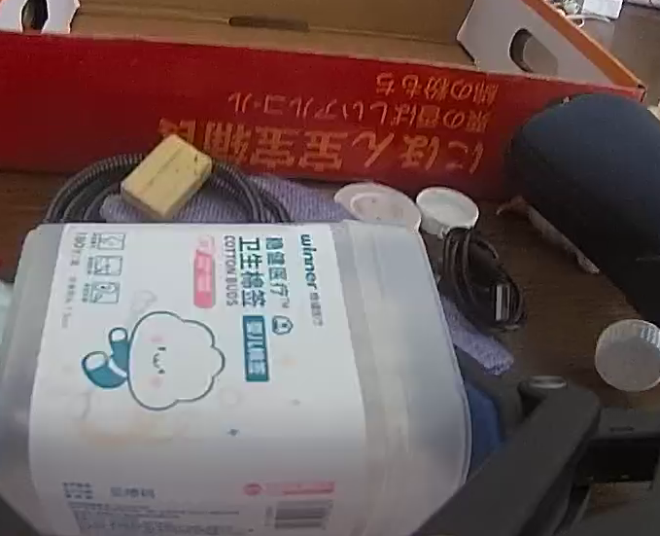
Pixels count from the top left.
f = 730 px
**how much behind the spot at pixel x=101, y=491 is the spot at pixel x=421, y=142**
23 centimetres farther.

**how much behind the spot at pixel x=375, y=266 is the spot at pixel x=70, y=130**
16 centimetres farther.

**how much behind the spot at pixel x=315, y=285 is the spot at pixel x=311, y=157**
20 centimetres farther.

**Check whether the distance from the camera to the spot at pixel x=187, y=93 is below 60 centimetres. Return a boolean.**
true

**Q: distance between the spot at pixel x=187, y=93 and the spot at pixel x=421, y=142?**
approx 11 centimetres

